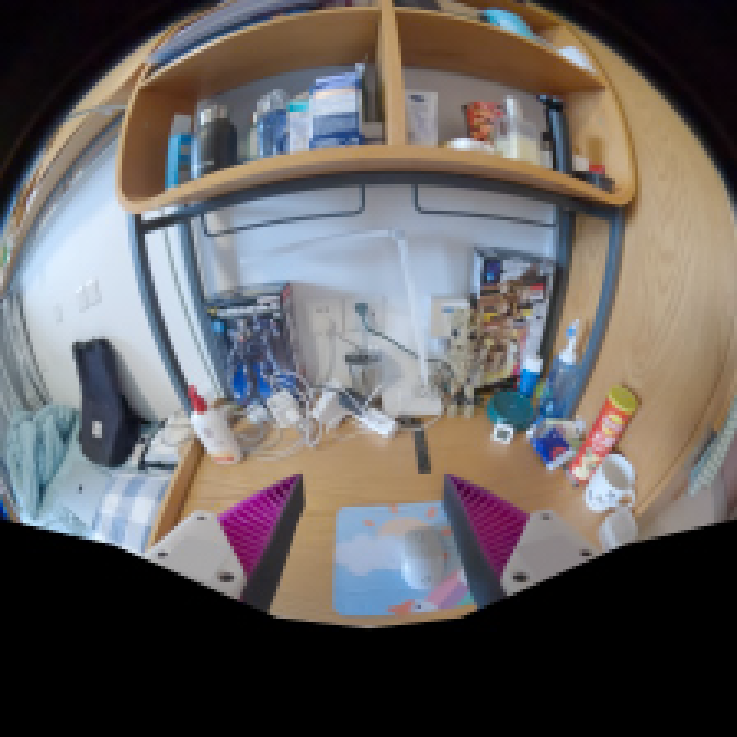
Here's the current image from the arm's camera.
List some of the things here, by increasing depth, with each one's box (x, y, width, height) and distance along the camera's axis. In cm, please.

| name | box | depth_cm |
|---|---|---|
| white power strip | [145, 510, 102, 89] | 6.9 |
| blue mouse pad | [332, 500, 142, 115] | 35.5 |
| white computer mouse | [401, 526, 43, 63] | 36.2 |
| white bottle with red cap | [188, 385, 55, 79] | 50.5 |
| clear blue bottle | [536, 319, 43, 99] | 53.6 |
| white power strip | [359, 408, 39, 30] | 60.2 |
| green round container | [487, 392, 49, 39] | 62.0 |
| white desk lamp | [280, 230, 164, 188] | 69.1 |

